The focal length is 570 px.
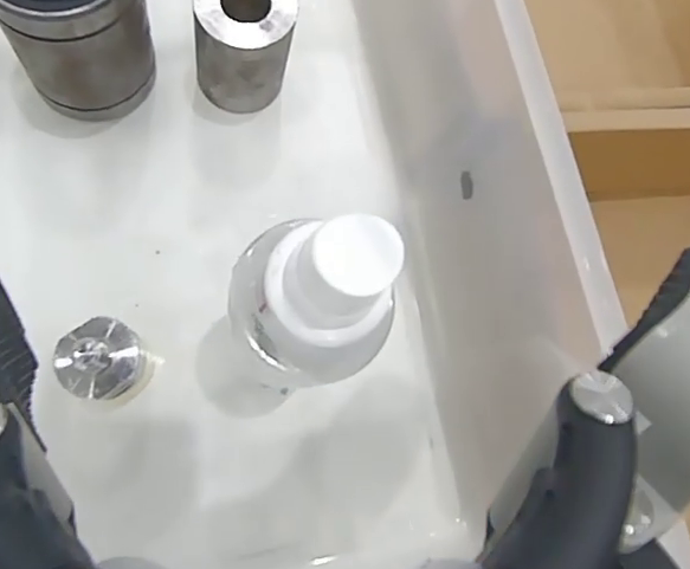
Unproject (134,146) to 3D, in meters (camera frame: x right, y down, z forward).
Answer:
(-0.090, -0.057, 0.227)

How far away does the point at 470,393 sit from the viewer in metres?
0.216

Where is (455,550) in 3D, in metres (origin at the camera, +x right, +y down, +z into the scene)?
(0.040, 0.102, 0.226)

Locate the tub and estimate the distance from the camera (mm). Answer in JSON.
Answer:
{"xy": [511, 19], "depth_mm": 158}

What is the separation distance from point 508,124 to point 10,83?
0.199m

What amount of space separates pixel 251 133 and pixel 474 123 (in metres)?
0.101

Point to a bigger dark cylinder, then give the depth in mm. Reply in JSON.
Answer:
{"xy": [60, 6], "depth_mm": 157}

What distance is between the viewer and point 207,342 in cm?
22.0

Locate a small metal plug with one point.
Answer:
(104, 356)

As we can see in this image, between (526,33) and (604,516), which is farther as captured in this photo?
(526,33)

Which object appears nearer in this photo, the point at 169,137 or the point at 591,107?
the point at 591,107

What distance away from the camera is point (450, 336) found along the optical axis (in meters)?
0.226

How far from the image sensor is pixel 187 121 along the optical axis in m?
0.234

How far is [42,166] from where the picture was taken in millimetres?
217

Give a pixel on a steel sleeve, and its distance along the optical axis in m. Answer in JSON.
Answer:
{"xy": [249, 37], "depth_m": 0.191}

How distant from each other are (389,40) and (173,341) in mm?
156

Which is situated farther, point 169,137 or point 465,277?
point 169,137

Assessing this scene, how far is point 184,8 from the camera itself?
0.242 metres

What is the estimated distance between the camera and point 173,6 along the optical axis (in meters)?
0.241

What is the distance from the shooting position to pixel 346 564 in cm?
21.8
